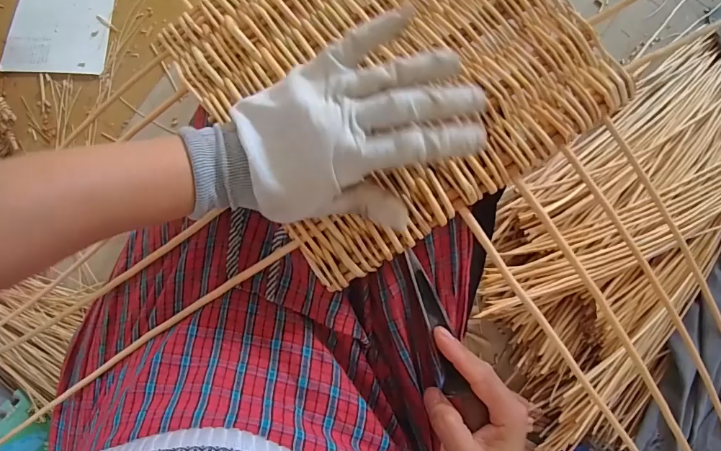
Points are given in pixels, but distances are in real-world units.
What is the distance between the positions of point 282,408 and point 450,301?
0.516ft

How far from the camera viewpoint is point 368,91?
10.62 inches

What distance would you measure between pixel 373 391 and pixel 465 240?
0.144 metres

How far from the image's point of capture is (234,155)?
277mm

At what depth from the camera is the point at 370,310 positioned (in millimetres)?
353

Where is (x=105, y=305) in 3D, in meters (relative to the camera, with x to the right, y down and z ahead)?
(-0.231, 0.067, 0.351)

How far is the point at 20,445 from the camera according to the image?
0.561 metres

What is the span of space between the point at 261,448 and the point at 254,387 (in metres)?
0.107

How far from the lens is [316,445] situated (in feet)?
0.957

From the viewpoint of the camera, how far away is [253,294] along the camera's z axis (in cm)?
35.0

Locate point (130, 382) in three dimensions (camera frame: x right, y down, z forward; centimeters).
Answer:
(-18.2, 12.0, 30.2)

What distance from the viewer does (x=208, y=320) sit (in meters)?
0.330

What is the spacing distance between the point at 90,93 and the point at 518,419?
84.0 centimetres

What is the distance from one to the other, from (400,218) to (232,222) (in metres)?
0.139

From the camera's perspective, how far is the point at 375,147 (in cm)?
26.4

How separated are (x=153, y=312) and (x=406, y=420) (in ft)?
0.786

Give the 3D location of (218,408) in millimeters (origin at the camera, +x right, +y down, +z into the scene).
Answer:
(-102, 130, 287)

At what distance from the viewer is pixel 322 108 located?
10.36 inches
